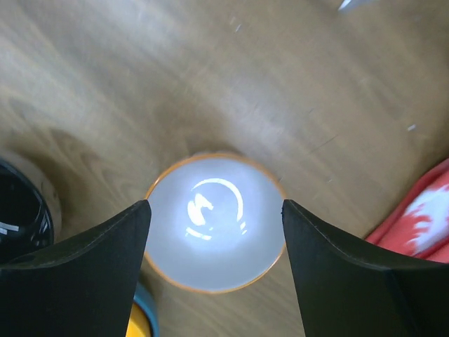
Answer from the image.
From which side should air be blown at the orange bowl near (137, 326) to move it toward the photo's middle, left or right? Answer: left
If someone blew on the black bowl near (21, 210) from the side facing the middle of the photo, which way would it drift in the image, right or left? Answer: left
